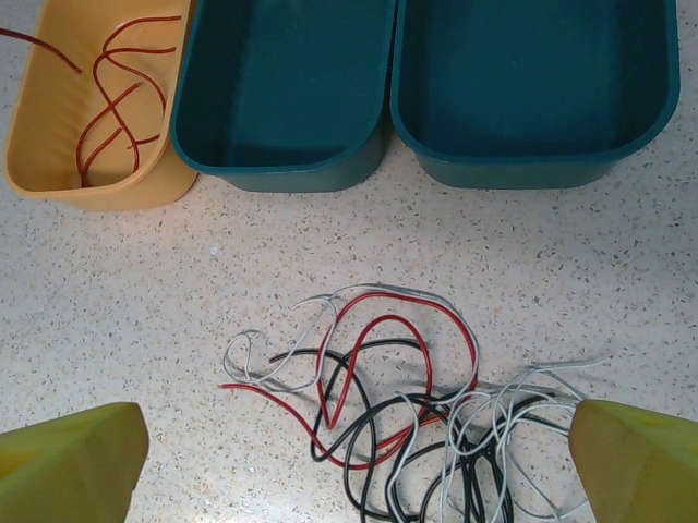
<question>How far does the surface at x=310, y=441 lie from the point of view of this shot (millimetres)? Number only.</question>
<answer>300</answer>
<question>How far does the orange bin at x=44, y=131 lie from the point of view of this shot (millimetres)? Number only.</question>
<answer>387</answer>
<question>How far does the worktop at x=165, y=272 lie from the point of view of this shot (millimetres)? Number only.</question>
<answer>366</answer>
<question>How far does the surface at x=578, y=162 lie from the point of view of this shot (millimetres)? Number only.</question>
<answer>239</answer>
<question>How far does the surface at x=396, y=375 lie from the point of view of this shot (millimetres)? Number only.</question>
<answer>297</answer>
<question>How far does the surface at x=461, y=379 lie from the point of view of this shot (millimetres)? Number only.</question>
<answer>286</answer>
